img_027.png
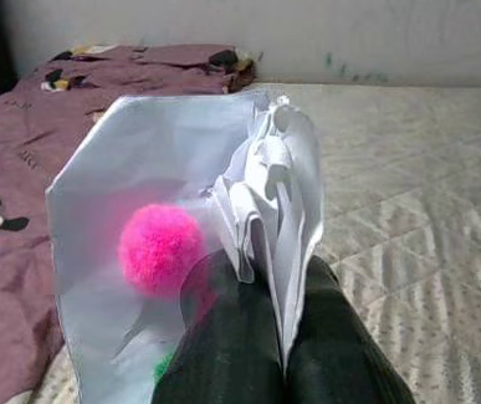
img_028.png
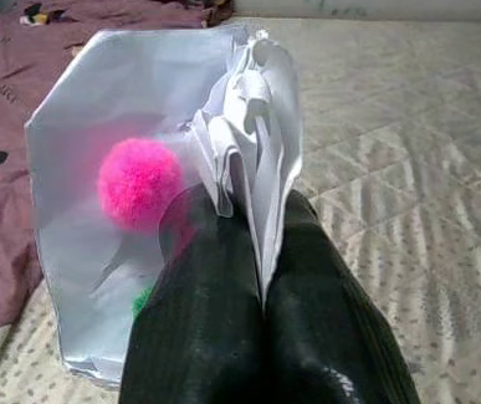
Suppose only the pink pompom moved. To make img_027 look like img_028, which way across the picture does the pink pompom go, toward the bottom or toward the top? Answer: Toward the top
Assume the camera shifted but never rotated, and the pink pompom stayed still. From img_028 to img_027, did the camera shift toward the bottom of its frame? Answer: No
